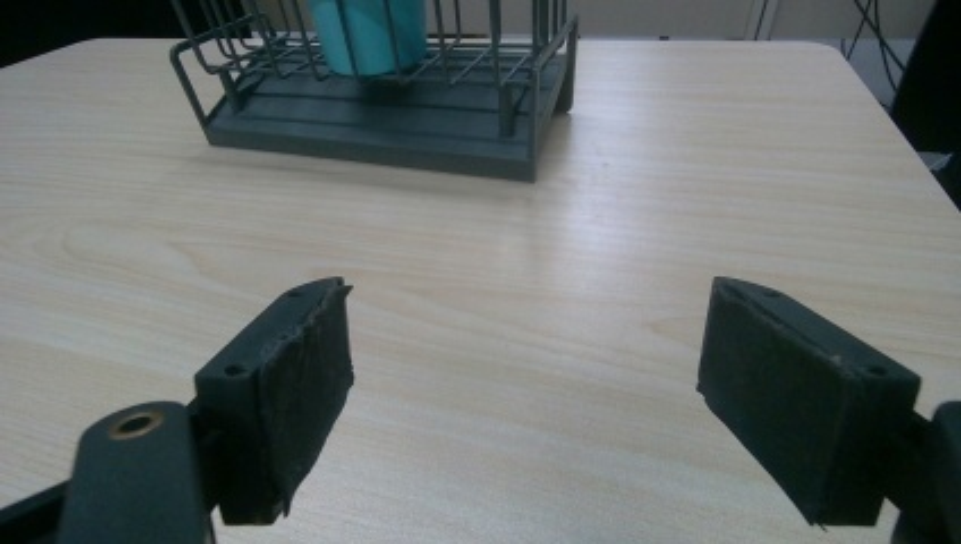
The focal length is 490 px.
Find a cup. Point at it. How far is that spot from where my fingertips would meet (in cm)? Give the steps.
Where the fingertips would meet: pixel (518, 300), depth ≈ 11.2 cm
Cup: pixel (370, 35), depth ≈ 25.7 cm
Ahead = object depth − fingertip depth = 25.7 − 11.2 = 14.5 cm
Right of the fingertips ≈ -6.6 cm
Down from the fingertips ≈ -13.1 cm
Straight-line distance = √(ahead² + right² + down²) = √(14.5² + (-6.6)² + (-13.1)²) = 20.6 cm
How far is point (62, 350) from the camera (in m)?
0.199
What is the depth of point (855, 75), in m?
0.339
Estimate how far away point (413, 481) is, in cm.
14.6
